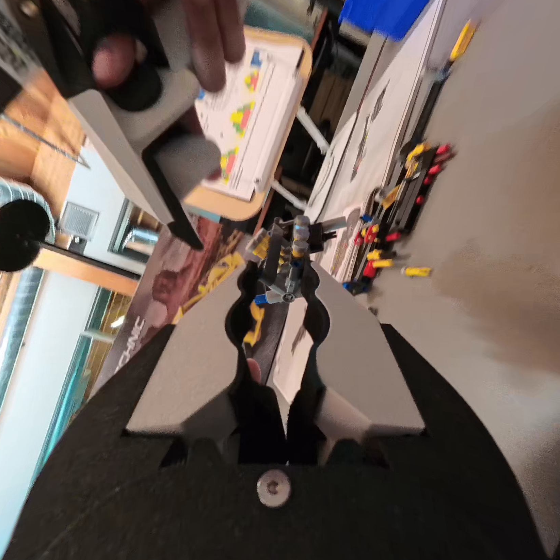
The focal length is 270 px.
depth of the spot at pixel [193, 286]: 18.9 inches
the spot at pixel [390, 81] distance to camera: 16.5 inches
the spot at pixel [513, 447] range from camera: 4.0 inches
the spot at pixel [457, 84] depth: 9.7 inches
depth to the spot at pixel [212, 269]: 19.4 inches
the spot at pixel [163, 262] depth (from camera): 18.8 inches
